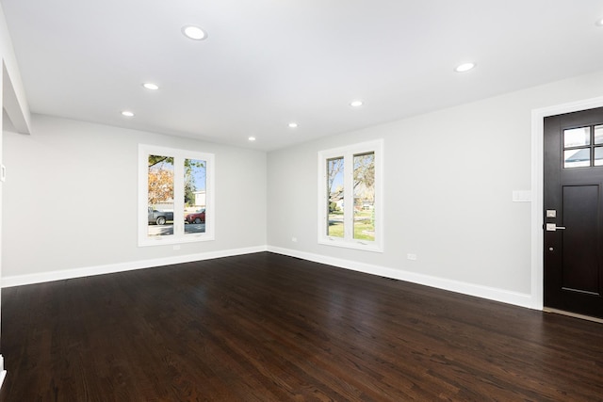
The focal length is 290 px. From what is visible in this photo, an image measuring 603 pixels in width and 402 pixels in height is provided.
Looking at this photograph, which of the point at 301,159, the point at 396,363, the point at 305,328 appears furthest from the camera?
the point at 301,159

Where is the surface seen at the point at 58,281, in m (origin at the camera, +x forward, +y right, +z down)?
(4.56, -3.83, 1.28)

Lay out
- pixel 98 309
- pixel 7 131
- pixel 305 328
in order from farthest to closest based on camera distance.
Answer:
pixel 7 131 > pixel 98 309 > pixel 305 328

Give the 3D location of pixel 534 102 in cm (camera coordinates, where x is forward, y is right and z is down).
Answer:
(344, 277, -118)

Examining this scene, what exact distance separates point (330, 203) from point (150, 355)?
432 cm

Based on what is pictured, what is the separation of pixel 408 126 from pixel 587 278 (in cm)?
289

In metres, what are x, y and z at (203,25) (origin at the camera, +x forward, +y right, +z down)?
(2.28, -0.77, -1.38)

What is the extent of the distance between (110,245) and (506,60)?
629cm

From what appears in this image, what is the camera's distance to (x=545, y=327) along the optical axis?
2.93 m

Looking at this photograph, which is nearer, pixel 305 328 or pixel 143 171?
pixel 305 328

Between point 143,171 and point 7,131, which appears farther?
point 143,171

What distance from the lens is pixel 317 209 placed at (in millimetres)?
6191

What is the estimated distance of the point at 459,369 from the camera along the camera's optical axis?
2188mm

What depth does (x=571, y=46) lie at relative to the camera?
257 cm

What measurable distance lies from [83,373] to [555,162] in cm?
501

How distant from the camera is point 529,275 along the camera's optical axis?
3.47m

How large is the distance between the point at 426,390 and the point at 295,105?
139 inches

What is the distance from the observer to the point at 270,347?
252cm

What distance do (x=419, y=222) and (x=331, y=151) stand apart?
2311 millimetres

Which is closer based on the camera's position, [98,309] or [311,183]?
[98,309]

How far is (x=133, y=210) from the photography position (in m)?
5.43

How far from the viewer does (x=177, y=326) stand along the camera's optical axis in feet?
9.73

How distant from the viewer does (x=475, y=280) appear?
12.8ft
